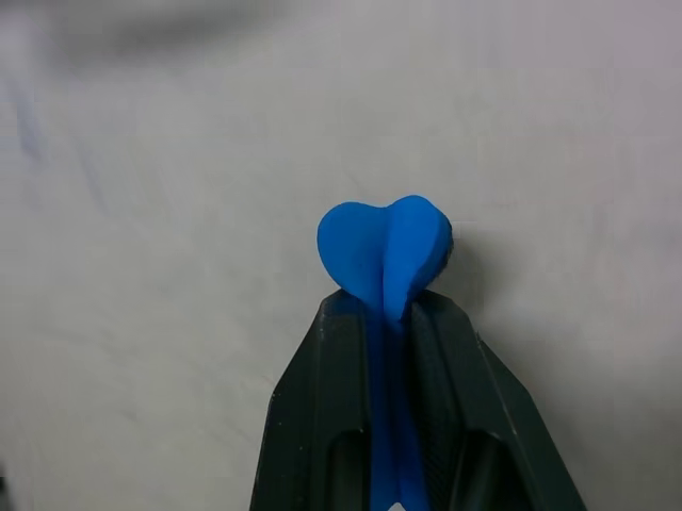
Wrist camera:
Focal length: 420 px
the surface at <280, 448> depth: 5.9 centimeters
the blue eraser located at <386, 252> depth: 9.1 centimeters
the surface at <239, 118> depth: 13.5 centimeters
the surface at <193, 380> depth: 13.0 centimeters
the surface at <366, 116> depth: 12.7 centimeters
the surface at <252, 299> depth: 12.9 centimeters
